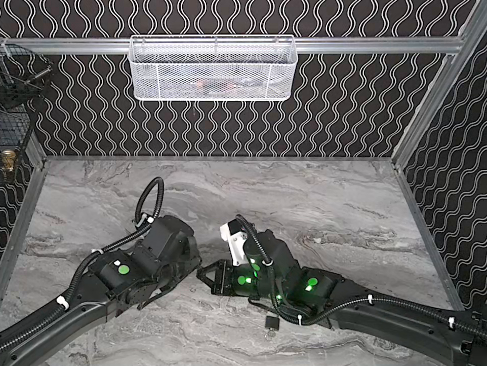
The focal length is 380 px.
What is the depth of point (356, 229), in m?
1.057
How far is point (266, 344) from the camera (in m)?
0.861
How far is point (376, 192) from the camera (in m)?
1.149
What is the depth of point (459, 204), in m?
0.969
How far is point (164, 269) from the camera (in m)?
0.618
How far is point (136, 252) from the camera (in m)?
0.588
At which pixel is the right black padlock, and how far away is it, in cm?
(272, 327), 87.5 cm
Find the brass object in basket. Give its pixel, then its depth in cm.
(8, 154), 82.6 cm
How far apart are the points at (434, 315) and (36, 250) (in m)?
0.911
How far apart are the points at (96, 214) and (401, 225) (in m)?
0.869
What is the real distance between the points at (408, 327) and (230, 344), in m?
0.453
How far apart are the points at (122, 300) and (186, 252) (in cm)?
12.8
